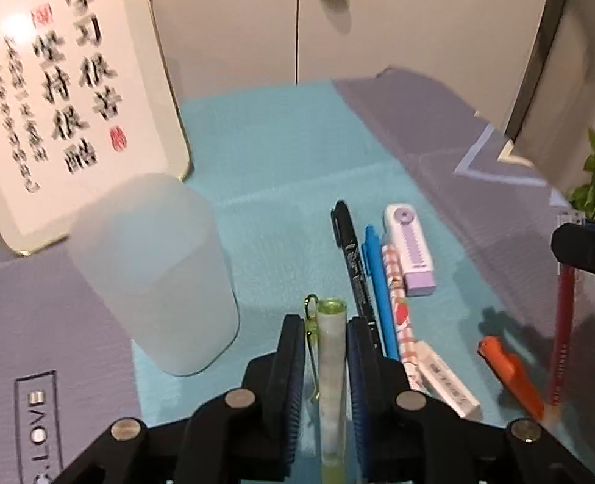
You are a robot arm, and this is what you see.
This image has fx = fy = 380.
(1) How far do you reckon the spot at pixel (340, 345) is from the green pen near (331, 384)? Measure in millimetres. Roughly is fine.
Solution: 14 mm
(2) How far is the spot at pixel (340, 275) from the spot at pixel (437, 279)? Measure in millimetres. Roughly is fine.
Solution: 71 mm
(3) Camera distance of the spot at pixel (519, 367)? Measure in millimetres. Roughly is fine.
Solution: 195 mm
(4) Taking depth into account, what's the distance between the spot at pixel (519, 367) and the spot at pixel (562, 171)? Measure in millimetres. Roughly is fine.
Solution: 805 mm
(5) From the camera's point of view, which is nearer: the spot at pixel (340, 275) or the green pen near (331, 384)?
Solution: the green pen near (331, 384)
(6) How far is the spot at pixel (441, 188) located from the spot at pixel (235, 209)? Measure in millimetres. Roughly is fine.
Solution: 183 mm
(7) How far off is the spot at pixel (340, 345) from whoever took this picture? Measure in millimetres. Roughly is fine.
Solution: 124 mm
